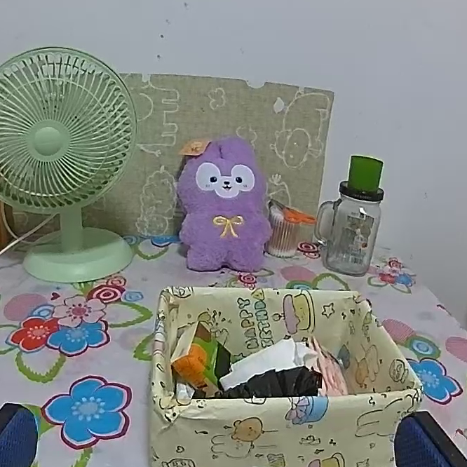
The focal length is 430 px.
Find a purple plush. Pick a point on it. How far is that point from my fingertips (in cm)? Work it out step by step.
Where the fingertips would meet: pixel (212, 396), depth ~ 13.1 cm
Purple plush: pixel (226, 229), depth ~ 63.3 cm
Forward = object depth - fingertip depth = 63.3 - 13.1 = 50.2 cm
Right of the fingertips ~ 2.0 cm
Down from the fingertips ~ -11.5 cm
Total distance = sqrt(forward**2 + right**2 + down**2) = sqrt(50.2**2 + 2.0**2 + (-11.5)**2) = 51.5 cm
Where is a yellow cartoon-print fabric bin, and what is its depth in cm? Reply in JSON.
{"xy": [308, 438], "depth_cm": 28.5}
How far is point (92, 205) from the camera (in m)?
0.74
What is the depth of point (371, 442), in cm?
29.7
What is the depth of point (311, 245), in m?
0.77
